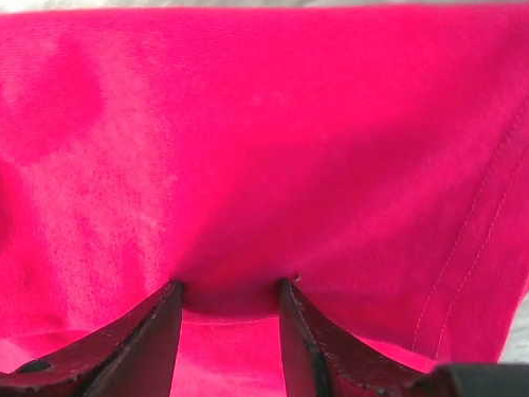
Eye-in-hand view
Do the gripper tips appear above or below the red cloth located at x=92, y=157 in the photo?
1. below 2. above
1. below
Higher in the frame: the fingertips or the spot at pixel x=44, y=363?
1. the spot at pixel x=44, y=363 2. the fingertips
2. the fingertips
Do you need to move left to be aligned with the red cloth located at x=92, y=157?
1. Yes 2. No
1. Yes
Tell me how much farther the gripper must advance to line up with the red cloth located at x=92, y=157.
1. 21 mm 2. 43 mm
1. 21 mm
